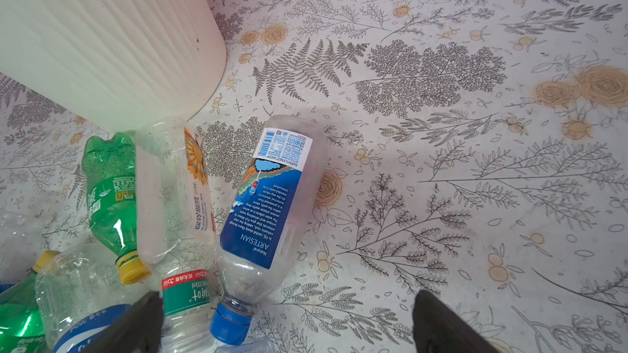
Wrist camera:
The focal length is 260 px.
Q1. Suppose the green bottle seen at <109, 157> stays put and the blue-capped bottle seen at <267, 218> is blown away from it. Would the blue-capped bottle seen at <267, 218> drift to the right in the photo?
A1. Yes.

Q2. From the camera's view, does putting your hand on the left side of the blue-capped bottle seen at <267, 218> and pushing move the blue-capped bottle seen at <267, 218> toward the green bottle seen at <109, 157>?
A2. No.

